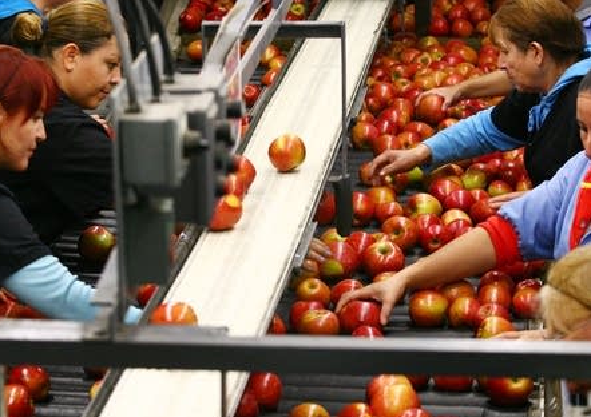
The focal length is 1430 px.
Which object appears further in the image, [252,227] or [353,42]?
[353,42]

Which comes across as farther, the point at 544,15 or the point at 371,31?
the point at 371,31

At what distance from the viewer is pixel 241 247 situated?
385 cm

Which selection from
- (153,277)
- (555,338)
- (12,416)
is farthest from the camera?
(12,416)

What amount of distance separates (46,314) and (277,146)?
108 cm

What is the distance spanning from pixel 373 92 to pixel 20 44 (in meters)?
2.09

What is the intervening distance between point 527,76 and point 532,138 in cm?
34

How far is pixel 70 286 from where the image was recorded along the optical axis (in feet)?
11.5

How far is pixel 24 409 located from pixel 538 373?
1.99m

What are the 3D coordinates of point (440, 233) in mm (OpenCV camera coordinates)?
(475, 81, 4693)

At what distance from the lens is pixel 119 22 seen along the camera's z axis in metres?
1.97

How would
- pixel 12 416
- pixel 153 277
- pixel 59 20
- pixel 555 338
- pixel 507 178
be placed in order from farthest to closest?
pixel 507 178
pixel 59 20
pixel 12 416
pixel 555 338
pixel 153 277

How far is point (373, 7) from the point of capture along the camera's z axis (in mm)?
6516

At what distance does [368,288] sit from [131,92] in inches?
92.1

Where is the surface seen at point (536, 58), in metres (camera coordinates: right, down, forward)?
(0.76, -0.48, 4.53)

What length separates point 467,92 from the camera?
584 cm

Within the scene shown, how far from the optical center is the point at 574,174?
13.4 feet

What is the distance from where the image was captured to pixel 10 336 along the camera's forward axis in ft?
6.70

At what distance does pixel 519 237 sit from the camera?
13.9 ft

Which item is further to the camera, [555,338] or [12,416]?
[12,416]

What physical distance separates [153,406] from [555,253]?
1.44 metres

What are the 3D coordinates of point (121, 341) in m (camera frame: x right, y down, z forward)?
(-0.25, 0.19, 2.04)

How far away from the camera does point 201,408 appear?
3102mm
